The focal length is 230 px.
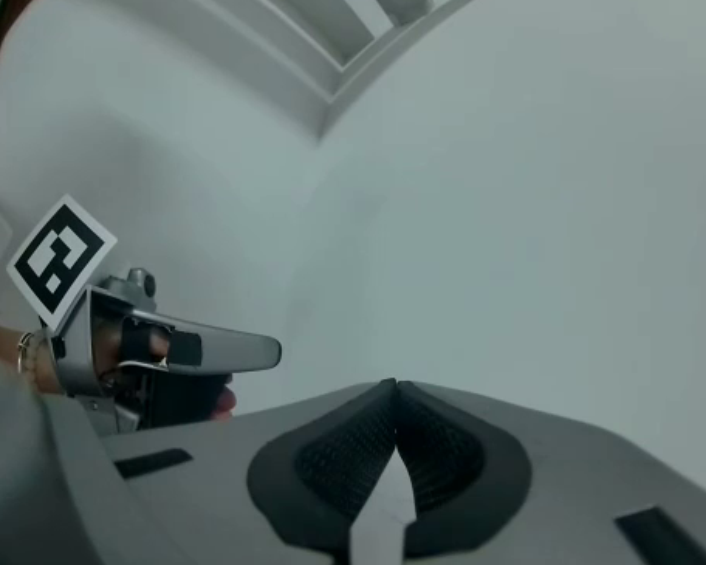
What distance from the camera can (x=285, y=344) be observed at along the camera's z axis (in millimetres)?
462

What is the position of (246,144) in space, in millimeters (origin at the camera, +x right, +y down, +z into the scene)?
(-243, -295, 454)

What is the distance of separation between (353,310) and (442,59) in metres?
0.548

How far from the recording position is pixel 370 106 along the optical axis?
0.459 meters

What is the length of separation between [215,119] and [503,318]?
0.611 meters

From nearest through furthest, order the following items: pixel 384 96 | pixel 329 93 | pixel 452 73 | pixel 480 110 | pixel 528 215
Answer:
pixel 528 215 → pixel 480 110 → pixel 452 73 → pixel 384 96 → pixel 329 93

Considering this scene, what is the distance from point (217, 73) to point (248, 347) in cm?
58.7

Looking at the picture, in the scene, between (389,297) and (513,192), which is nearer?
(513,192)

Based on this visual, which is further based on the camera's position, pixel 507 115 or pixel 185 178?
pixel 185 178

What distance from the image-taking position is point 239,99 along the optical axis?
1.381 feet

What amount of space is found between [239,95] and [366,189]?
0.384 metres

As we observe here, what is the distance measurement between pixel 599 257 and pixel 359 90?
2.169 feet

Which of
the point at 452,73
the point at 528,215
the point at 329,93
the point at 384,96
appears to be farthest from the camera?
the point at 329,93

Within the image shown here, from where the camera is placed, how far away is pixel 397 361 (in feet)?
0.949

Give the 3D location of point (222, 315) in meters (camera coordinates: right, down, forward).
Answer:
(-0.263, 0.067, 0.452)

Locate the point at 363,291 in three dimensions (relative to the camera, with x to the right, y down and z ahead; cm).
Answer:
(1.5, 1.4, 35.0)

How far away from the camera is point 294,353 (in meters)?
0.436

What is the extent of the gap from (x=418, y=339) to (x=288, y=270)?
0.330m

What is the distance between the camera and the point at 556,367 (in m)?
0.168

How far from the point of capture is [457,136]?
0.946 feet

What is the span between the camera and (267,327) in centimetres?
48.3

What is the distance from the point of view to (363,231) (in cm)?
37.6
